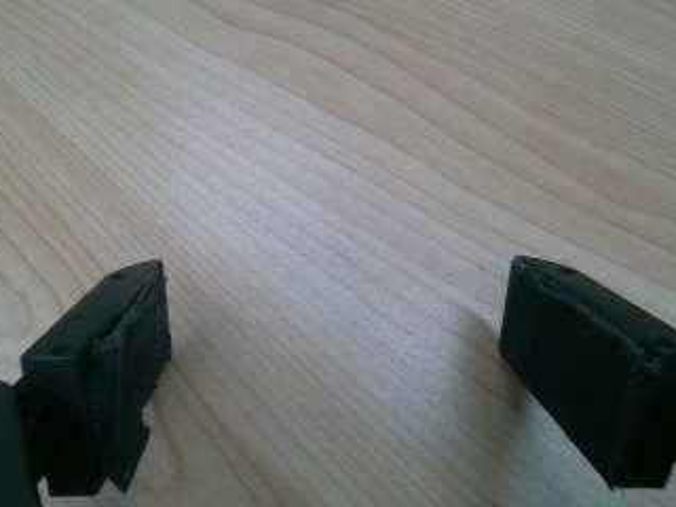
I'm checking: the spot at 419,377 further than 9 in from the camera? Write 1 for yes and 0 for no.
0
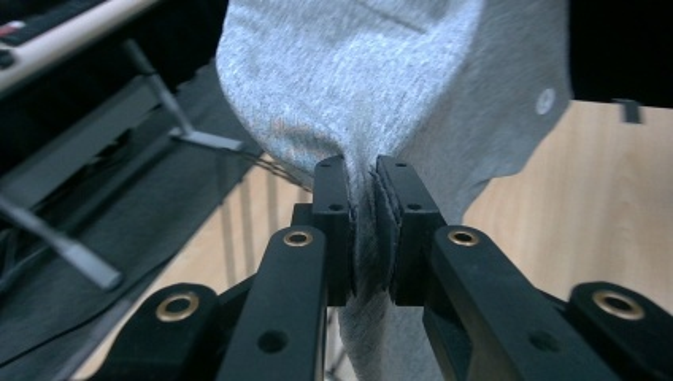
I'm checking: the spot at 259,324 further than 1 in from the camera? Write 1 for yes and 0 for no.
1
